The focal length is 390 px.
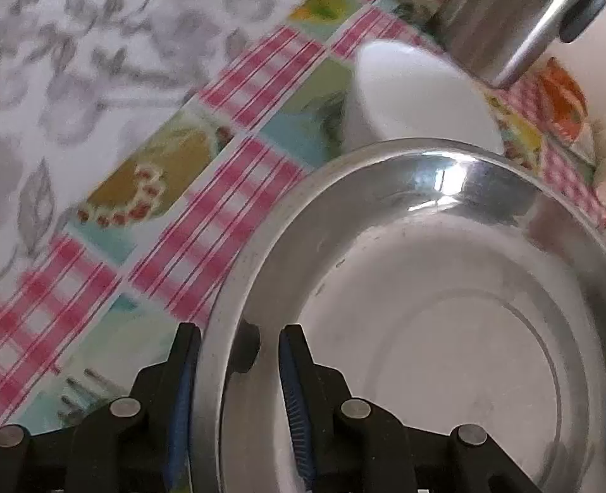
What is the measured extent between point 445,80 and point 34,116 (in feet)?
0.972

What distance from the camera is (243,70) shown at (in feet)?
0.890

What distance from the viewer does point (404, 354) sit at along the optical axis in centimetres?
14.6

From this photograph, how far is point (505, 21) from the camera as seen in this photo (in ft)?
1.036

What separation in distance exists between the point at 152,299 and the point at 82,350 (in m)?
0.048

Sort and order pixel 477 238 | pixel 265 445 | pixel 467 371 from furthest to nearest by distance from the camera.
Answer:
pixel 477 238, pixel 467 371, pixel 265 445

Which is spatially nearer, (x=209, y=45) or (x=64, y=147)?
(x=64, y=147)

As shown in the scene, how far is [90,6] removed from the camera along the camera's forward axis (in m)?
0.253

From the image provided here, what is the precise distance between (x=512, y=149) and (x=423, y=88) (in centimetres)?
14.5

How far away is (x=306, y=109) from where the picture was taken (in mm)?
275

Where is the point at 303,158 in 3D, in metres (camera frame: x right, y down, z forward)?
(0.001, -0.059, 0.258)

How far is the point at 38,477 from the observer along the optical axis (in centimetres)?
5.4

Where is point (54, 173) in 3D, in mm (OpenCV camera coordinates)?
(-151, -44, 199)

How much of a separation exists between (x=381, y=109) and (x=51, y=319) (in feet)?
0.890

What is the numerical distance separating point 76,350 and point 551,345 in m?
0.247

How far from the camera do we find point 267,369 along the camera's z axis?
0.127 m

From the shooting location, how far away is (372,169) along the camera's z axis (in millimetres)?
140

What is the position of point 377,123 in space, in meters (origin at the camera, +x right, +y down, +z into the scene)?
(0.043, -0.066, 0.203)

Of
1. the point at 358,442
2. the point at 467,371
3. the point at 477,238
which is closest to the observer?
the point at 358,442

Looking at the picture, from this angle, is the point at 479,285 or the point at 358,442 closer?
the point at 358,442

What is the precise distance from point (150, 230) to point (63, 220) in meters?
0.053

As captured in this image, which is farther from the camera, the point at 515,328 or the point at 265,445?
the point at 515,328

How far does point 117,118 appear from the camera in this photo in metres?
0.226
